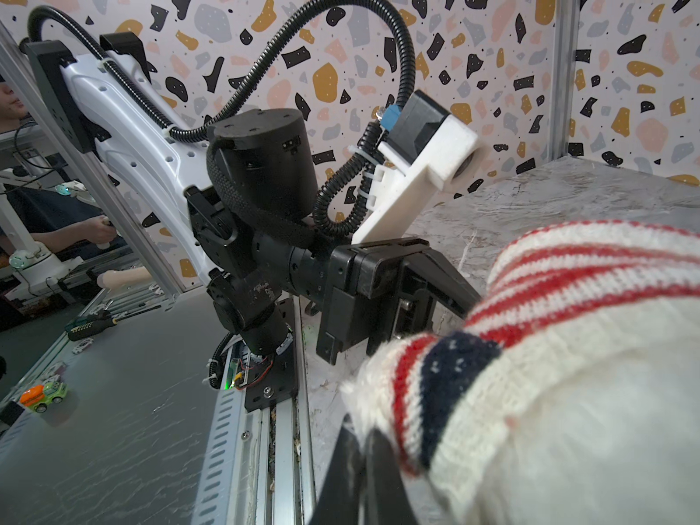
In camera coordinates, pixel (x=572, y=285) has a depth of 72 millimeters.
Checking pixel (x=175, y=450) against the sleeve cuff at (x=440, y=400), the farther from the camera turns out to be pixel (x=175, y=450).
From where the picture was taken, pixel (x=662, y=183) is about 511 millimeters away.
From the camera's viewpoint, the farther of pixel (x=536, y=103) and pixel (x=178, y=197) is pixel (x=536, y=103).
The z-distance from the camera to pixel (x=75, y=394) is 530 millimeters.
